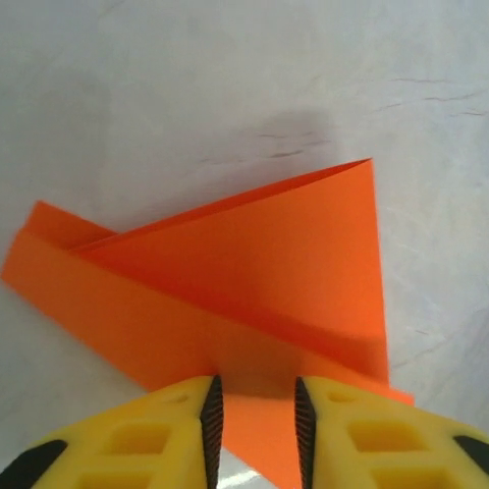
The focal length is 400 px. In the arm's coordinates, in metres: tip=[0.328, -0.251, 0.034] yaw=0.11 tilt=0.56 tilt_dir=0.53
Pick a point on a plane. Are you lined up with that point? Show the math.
Plane: pixel (240, 275)
Going straight down, the gripper lands at: (232, 371)
Error right in the picture ≈ 0.004 m
Error up in the picture ≈ 0.025 m
Picture right, in the arm's axes = (cos(yaw), sin(yaw)) = (cos(0.11), sin(0.11)) = (0.994, 0.110)
Picture up, in the arm's axes = (-sin(yaw), cos(yaw)) = (-0.110, 0.994)
Move = error right × picture right + error up × picture up = 0.004 × (0.994, 0.110) + 0.025 × (-0.110, 0.994) = (0.001, 0.025) m
Goal = tip + move = (0.328, -0.251) + (0.001, 0.025) = (0.329, -0.226) m
Distance to move = √(0.001² + 0.025²) = 0.025 m
Lined up (within 0.02 m)? 0.025 ≥ 0.02, so no
